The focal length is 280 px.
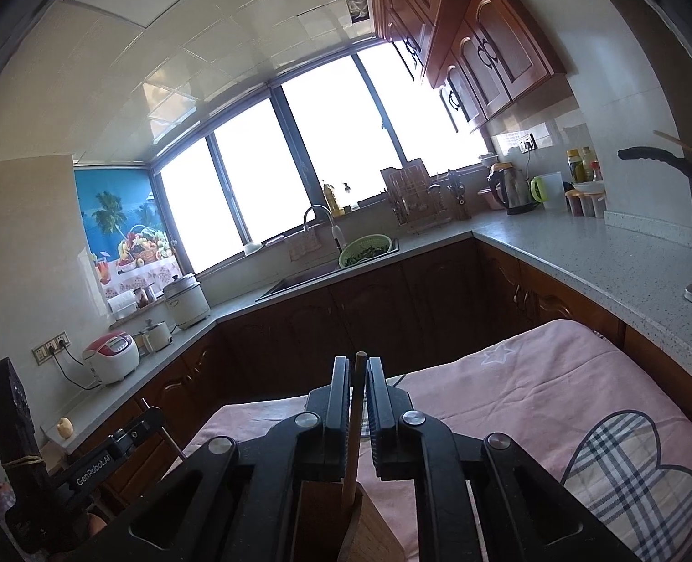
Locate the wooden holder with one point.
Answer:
(373, 540)

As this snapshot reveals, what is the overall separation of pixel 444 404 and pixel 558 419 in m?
0.17

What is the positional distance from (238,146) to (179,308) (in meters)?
1.34

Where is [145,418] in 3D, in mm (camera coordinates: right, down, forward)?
(-160, 106, 160)

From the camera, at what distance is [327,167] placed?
191.2 cm

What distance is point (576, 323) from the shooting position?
1.212ft

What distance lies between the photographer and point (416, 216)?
1552 mm

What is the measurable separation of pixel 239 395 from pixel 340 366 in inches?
63.60

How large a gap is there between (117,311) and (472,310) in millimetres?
2055

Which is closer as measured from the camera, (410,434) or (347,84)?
(410,434)

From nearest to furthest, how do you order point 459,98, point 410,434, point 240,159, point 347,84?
point 410,434 → point 459,98 → point 347,84 → point 240,159

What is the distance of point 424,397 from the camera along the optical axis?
1.283 feet

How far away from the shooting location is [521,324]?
82.5cm

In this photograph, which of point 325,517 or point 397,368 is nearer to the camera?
point 325,517

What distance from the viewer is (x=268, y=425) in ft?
1.48

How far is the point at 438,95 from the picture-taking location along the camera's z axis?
1482 millimetres

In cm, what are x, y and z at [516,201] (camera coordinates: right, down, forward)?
(80.8, -38.5, 112.0)

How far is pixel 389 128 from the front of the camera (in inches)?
69.45

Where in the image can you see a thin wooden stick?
(355, 412)
